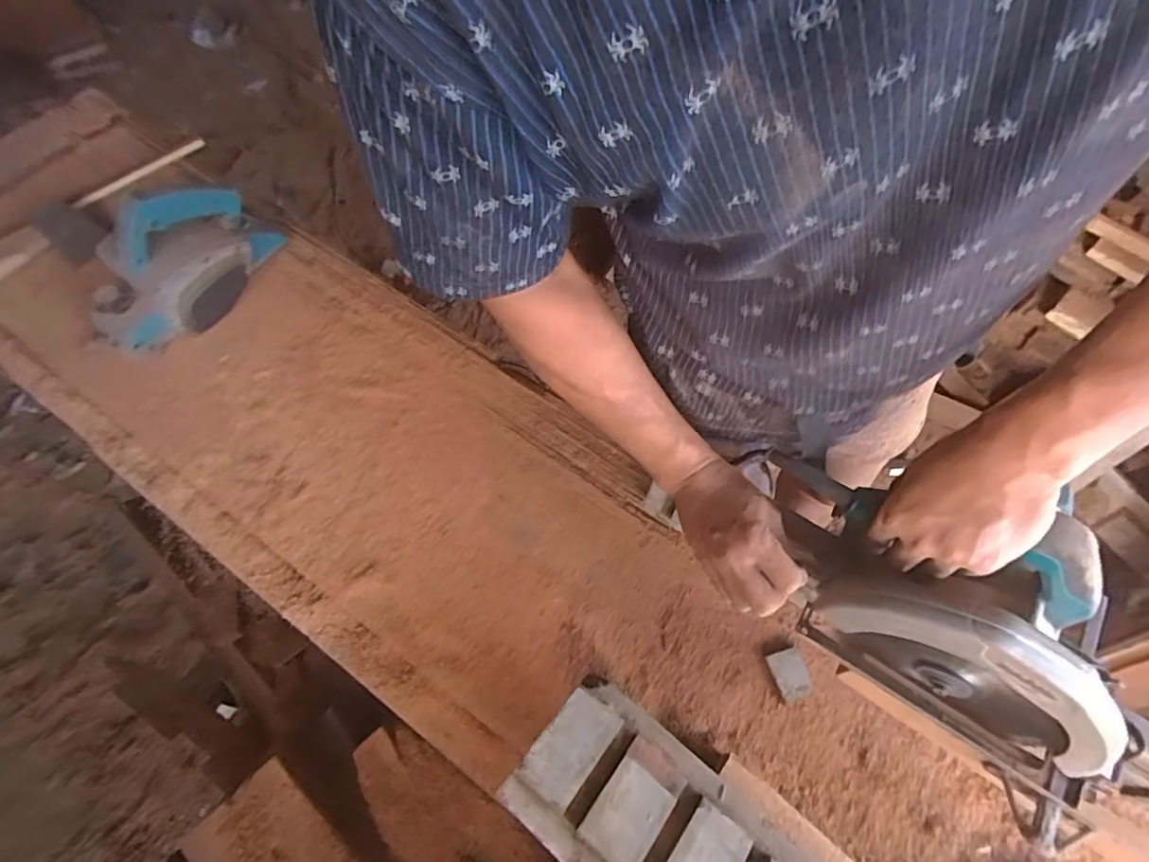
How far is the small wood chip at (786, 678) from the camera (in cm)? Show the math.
Opposite edges: (779, 650), (800, 700)
Physical size parallel to the image plane: about 5.8 cm
Size in the image = sqrt((800 - 779)^2 + (700 - 650)^2) = 54 px
Focal length: about 560 px
Depth = focal length * physical size / size in the image = 560 * 5.8 / 54 = 60.1 cm
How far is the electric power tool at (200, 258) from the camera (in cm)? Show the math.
Opposite edges: (98, 245), (286, 243)
Physical size parallel to the image plane: about 25.2 cm
Size in the image = sqrt((286 - 98)^2 + (245 - 243)^2) = 188 px
Depth = focal length * physical size / size in the image = 560 * 25.2 / 188 = 75.1 cm
